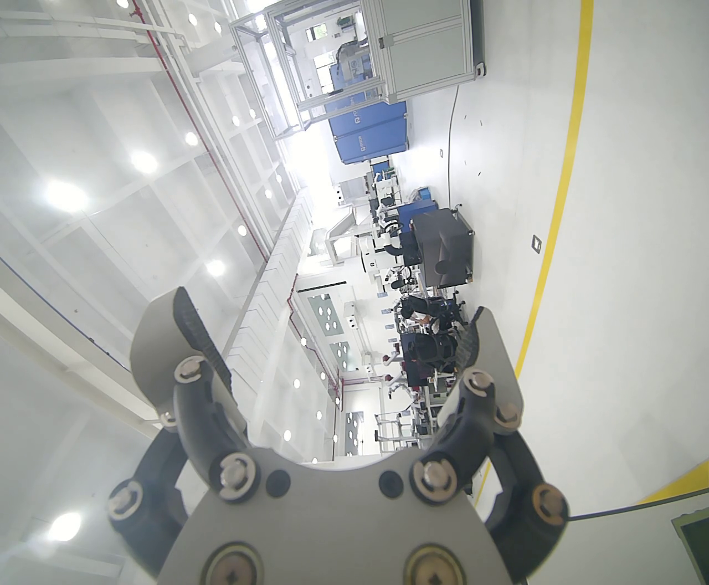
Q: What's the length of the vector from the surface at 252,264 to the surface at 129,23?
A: 456 cm.
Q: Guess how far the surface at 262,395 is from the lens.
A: 495 cm.
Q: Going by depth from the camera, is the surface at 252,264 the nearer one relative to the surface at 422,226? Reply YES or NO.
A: NO.
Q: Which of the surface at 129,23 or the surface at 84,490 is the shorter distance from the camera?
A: The surface at 84,490.
